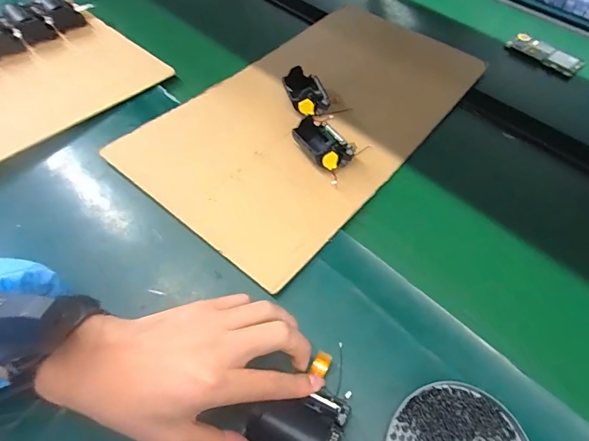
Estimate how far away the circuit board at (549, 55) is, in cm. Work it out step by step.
Endpoints: (511, 39), (578, 71)
Actual size ≈ 13.1 cm
Apparent size = √((578 - 511)² + (71 - 39)²) = 74 px
Focal length ≈ 380 px
Distance from the camera = focal length × actual size / apparent size = 380 × 13.1 / 74 = 67.3 cm
